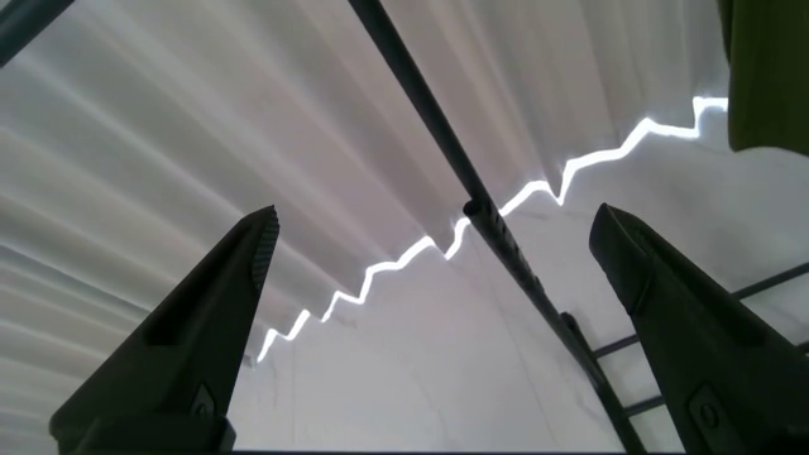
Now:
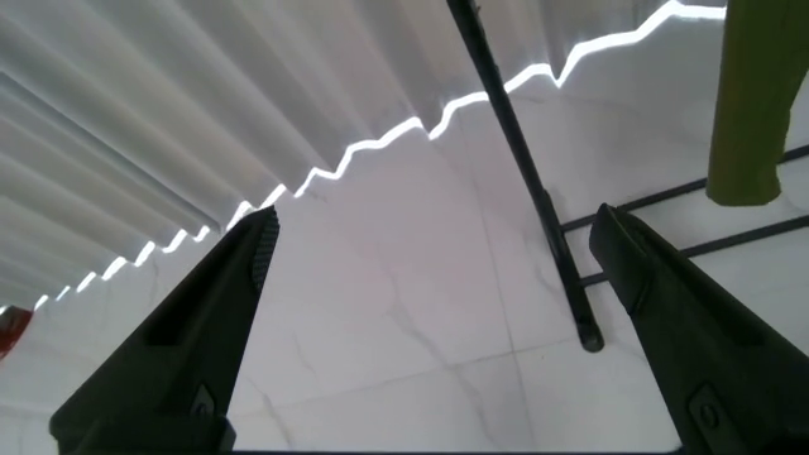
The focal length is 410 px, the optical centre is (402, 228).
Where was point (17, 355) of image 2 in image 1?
out of view
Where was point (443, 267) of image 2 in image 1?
[485, 397]
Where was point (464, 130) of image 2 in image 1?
[478, 248]
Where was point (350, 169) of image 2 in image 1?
[373, 293]
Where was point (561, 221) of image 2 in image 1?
[592, 348]
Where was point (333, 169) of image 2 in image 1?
[356, 295]
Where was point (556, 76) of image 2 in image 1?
[556, 193]
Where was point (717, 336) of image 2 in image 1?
on the gripper
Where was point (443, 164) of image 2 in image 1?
[464, 285]
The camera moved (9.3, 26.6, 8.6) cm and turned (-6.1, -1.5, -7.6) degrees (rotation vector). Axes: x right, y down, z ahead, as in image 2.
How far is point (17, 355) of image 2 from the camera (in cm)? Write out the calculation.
In image 1: out of view, so can't triangulate
Depth ~ 180.7 cm
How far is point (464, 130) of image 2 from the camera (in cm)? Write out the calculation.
In image 1: (478, 248)
Lens distortion: small
Corrected for the turn = (478, 248) rotated by (6.1, 1.5, 7.6) degrees = (489, 215)
Disparity in y = 215 - 130 = 85 px
Pixels from centre = 215 - 228 = -13 px
Depth = (focal length * move down - pixels from centre * move ahead) / disparity = (410 * 26.6 - (-13) * 8.6) / 85 = (10906 - (-111.8)) / 85 = 11017.8 / 85 = 129.6 cm
